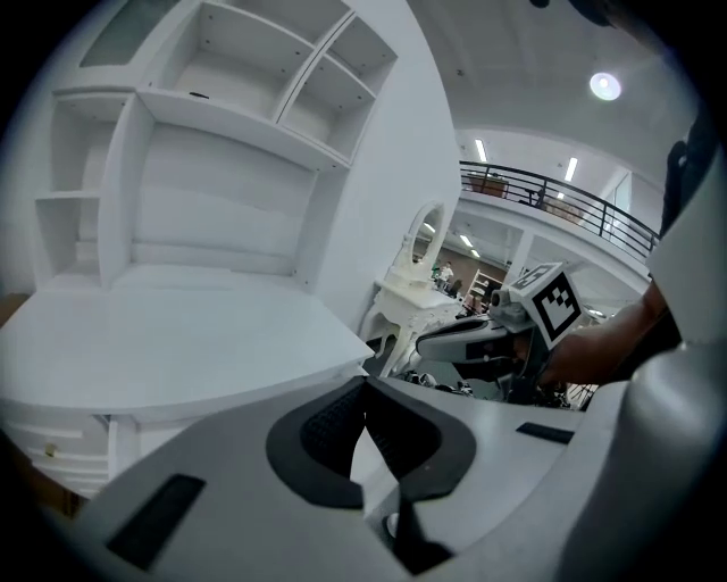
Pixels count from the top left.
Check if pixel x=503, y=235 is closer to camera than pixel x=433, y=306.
No.
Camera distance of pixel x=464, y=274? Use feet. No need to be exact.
18
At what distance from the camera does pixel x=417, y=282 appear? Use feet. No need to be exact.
5
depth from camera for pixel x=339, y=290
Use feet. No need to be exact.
4
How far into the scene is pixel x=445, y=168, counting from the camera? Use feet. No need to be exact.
4
